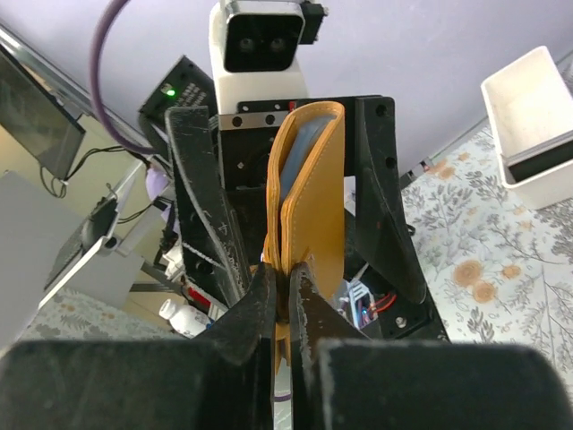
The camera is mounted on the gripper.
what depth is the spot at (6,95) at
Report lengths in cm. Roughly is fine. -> Looks like 67 cm.
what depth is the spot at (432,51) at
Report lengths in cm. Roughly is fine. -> Looks like 70 cm.
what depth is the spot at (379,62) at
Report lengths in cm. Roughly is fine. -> Looks like 71 cm.
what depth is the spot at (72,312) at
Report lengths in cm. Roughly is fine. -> Looks like 212 cm.
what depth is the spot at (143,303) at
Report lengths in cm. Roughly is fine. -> Looks like 286 cm.
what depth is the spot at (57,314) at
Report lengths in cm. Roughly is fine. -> Looks like 206 cm.
